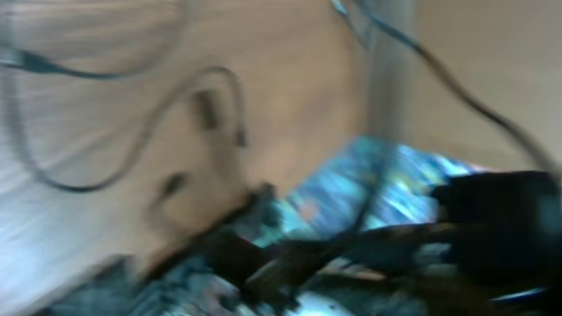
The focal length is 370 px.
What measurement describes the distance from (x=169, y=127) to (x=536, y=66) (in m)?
0.679

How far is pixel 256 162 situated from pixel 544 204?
0.485 meters

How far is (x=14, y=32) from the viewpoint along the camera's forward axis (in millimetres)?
284

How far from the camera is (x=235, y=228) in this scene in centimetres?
57.2

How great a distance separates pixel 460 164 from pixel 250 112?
55.9cm

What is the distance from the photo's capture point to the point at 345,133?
33.91 inches

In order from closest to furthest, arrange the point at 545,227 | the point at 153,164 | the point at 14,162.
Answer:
1. the point at 545,227
2. the point at 14,162
3. the point at 153,164

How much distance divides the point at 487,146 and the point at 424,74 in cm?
21.0

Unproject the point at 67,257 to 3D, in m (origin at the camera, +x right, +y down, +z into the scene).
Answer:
(-0.218, 0.102, 0.378)

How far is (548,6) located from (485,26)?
10.3 centimetres

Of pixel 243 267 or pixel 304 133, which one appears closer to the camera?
pixel 243 267

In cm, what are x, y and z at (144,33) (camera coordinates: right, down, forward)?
(-14.1, -12.9, 37.5)

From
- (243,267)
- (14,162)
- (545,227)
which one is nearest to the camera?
(545,227)

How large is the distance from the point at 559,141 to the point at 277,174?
0.562 metres

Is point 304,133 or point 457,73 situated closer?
point 304,133

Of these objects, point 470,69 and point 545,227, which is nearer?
point 545,227

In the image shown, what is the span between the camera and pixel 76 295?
70 millimetres

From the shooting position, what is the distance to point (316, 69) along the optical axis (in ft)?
2.227

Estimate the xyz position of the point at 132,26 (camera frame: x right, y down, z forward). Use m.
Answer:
(-0.149, -0.131, 0.362)

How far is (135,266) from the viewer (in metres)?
0.454

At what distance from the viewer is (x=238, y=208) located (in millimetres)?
595

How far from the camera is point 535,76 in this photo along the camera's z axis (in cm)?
69.2

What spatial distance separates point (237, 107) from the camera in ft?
1.722
